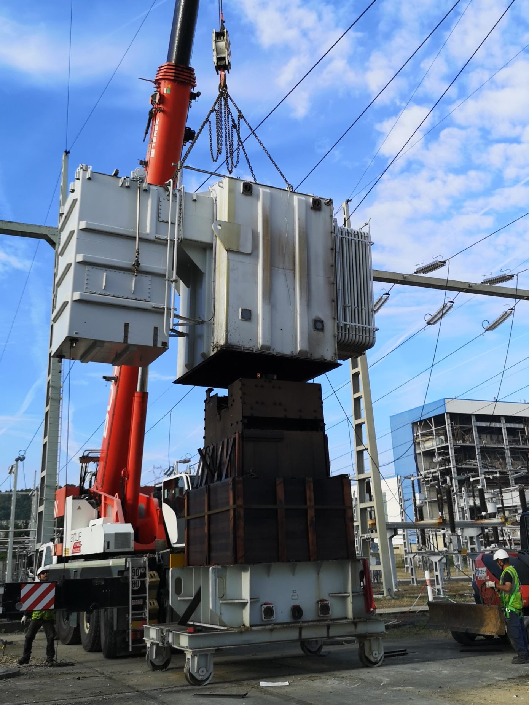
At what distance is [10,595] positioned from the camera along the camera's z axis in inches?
417

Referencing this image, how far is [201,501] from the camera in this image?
10.6 metres

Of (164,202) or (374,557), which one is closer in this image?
(164,202)

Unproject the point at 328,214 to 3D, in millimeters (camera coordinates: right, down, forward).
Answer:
(1035, -2250, 11480)

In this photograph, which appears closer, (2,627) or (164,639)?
(164,639)

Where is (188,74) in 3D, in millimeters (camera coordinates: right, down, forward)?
(-1444, -5324, 13334)

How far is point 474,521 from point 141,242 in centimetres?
2629

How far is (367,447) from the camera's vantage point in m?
19.3

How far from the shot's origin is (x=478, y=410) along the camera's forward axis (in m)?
74.6

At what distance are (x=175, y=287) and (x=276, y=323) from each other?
5.09 ft

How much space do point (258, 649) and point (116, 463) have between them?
424cm

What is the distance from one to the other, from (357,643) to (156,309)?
6.56m

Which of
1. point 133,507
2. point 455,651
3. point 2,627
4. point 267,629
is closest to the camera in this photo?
point 267,629

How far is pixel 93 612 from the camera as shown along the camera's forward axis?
1342 centimetres

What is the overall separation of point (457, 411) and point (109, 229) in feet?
225

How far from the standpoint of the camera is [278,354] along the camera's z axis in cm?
1037

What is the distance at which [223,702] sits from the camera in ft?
26.6

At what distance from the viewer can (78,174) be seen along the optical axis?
995cm

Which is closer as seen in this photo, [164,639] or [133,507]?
[164,639]

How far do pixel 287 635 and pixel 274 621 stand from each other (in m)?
0.24

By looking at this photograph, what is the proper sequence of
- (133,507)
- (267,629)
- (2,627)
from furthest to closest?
1. (2,627)
2. (133,507)
3. (267,629)

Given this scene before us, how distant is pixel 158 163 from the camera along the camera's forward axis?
506 inches

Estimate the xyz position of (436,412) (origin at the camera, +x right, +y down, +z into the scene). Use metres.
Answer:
(17.95, 6.15, 75.29)
